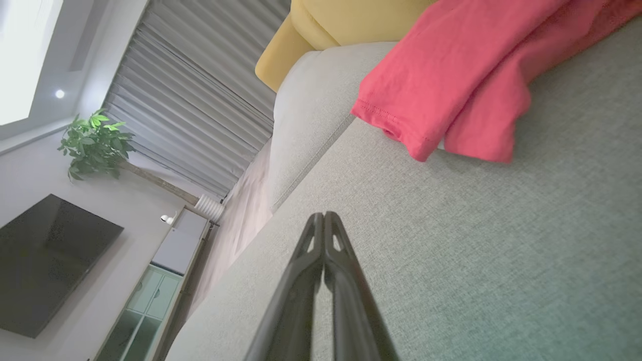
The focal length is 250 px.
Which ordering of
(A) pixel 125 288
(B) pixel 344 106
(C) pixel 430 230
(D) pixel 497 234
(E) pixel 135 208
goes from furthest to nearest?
(E) pixel 135 208 > (A) pixel 125 288 > (B) pixel 344 106 > (C) pixel 430 230 > (D) pixel 497 234

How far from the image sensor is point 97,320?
1.88m

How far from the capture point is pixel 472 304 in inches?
5.20

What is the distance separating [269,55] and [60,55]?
2.28 metres

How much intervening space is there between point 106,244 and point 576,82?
10.391 ft

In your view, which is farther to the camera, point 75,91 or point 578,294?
point 75,91

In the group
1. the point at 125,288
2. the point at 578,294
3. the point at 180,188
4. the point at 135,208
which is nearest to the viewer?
the point at 578,294

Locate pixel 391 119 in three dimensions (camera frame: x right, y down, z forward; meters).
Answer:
(0.065, -0.074, 0.227)

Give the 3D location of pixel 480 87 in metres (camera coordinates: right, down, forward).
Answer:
(0.100, -0.071, 0.153)

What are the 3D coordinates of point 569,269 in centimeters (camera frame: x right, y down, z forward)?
(11.4, 3.2, 10.9)

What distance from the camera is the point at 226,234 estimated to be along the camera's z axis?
2.55 m

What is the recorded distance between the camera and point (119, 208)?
2.73m

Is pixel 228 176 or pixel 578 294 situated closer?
pixel 578 294

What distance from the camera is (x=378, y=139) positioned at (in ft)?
0.95

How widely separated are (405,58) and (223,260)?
86.55 inches

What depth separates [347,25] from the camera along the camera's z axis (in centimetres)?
92.6

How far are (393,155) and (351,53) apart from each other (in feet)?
2.12

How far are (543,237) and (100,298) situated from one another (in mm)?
2859

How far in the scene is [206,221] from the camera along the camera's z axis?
3.07 meters

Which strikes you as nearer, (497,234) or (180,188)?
(497,234)

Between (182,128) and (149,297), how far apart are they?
2498mm

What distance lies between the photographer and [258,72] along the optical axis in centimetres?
258.8

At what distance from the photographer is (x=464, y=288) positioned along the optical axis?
13.9 cm
